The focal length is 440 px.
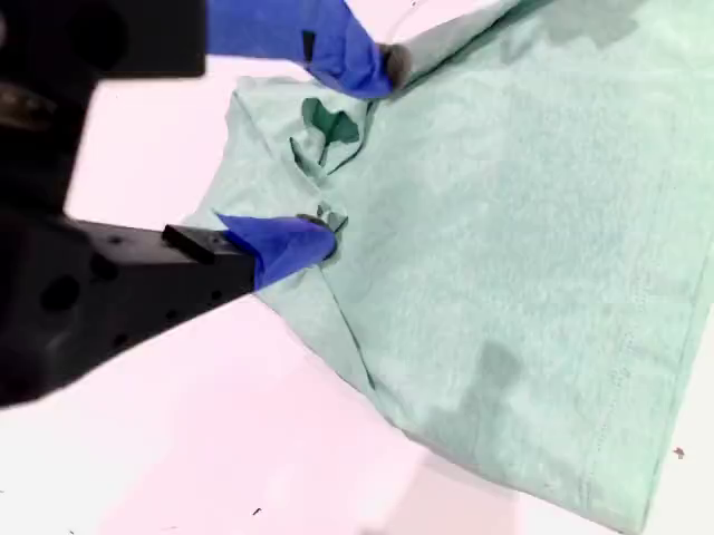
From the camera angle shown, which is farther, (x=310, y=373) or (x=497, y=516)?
(x=310, y=373)

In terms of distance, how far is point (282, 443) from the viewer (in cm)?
20.4

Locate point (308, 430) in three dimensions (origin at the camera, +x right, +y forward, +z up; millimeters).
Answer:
(-23, 197, -71)

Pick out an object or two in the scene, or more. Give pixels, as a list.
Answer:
- t-shirt [524,246]

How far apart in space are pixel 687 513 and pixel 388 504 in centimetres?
9.5

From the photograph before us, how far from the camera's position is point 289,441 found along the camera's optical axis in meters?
0.202

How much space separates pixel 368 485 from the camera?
17.5 centimetres

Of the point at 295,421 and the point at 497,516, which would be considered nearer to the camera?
the point at 497,516

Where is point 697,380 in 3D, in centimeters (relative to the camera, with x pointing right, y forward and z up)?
(9.1, 11.7, -2.9)

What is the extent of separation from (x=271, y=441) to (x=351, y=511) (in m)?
0.053

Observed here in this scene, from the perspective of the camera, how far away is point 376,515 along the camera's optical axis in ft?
0.558

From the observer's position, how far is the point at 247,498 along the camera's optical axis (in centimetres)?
20.9

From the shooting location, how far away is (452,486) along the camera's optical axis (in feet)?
0.509

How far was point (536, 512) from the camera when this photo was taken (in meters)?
0.137

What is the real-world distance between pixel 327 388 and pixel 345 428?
1.9cm

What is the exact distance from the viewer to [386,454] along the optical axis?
0.173 meters
